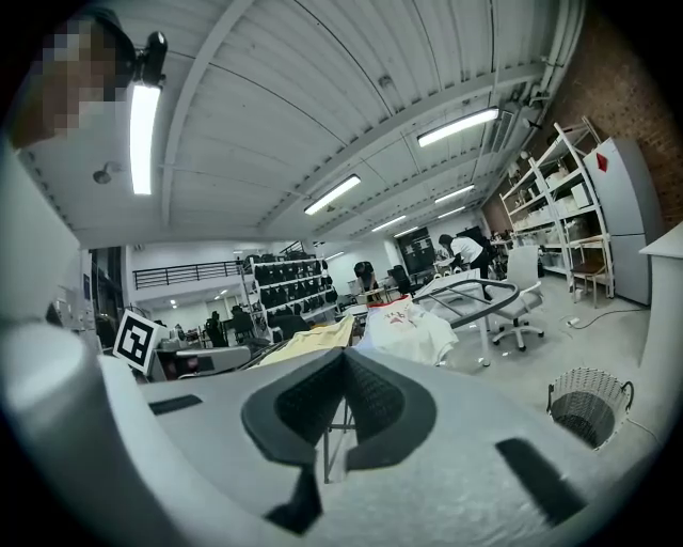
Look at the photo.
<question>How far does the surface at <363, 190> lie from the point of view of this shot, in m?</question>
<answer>approximately 3.460 metres</answer>
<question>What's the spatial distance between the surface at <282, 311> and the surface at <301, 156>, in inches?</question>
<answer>approximately 105.4 inches</answer>
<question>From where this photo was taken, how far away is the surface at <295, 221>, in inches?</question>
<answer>approximately 154.7 inches</answer>
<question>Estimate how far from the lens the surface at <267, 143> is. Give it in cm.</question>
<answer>approximately 155.5 centimetres</answer>
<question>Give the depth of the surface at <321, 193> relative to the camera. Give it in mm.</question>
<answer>approximately 2997 millimetres</answer>
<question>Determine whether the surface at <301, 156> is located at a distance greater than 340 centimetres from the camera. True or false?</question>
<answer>false</answer>
